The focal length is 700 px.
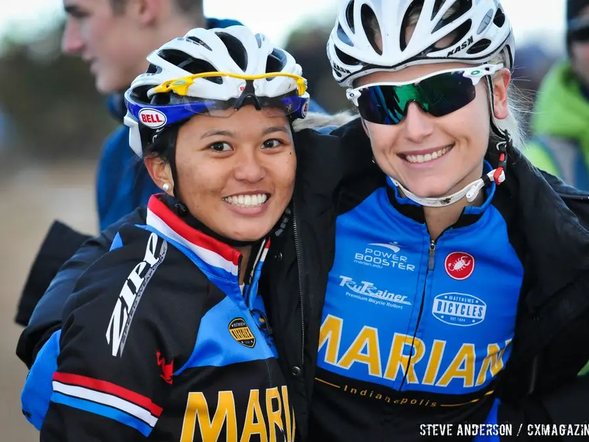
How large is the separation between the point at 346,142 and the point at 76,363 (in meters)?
1.54

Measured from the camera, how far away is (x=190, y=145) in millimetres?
2877

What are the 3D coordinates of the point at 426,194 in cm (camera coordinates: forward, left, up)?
(291, -55, 11)

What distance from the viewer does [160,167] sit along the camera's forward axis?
3.05m

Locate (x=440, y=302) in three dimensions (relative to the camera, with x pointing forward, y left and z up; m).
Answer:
(3.02, -0.63, -0.35)

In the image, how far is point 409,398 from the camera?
305cm

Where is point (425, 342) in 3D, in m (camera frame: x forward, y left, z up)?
(3.03, -0.57, -0.52)

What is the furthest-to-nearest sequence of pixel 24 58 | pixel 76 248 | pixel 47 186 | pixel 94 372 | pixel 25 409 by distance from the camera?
pixel 24 58, pixel 47 186, pixel 76 248, pixel 25 409, pixel 94 372

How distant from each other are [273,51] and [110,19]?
1526mm

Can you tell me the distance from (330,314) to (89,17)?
93.9 inches

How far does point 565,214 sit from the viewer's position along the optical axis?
2.96m

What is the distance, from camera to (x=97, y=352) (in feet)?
7.99

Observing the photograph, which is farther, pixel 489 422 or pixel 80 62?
pixel 80 62

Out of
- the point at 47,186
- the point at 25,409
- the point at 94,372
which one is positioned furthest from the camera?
the point at 47,186

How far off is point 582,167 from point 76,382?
3430mm

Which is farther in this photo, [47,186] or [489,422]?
[47,186]

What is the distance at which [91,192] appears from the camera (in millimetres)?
18275

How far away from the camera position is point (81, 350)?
2.44 m

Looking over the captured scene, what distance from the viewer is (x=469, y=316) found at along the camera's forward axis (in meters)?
3.03

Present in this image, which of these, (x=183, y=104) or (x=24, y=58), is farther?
(x=24, y=58)

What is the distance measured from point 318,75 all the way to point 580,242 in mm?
6575

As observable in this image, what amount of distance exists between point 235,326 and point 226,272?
0.74ft

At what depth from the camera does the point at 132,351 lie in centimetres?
247
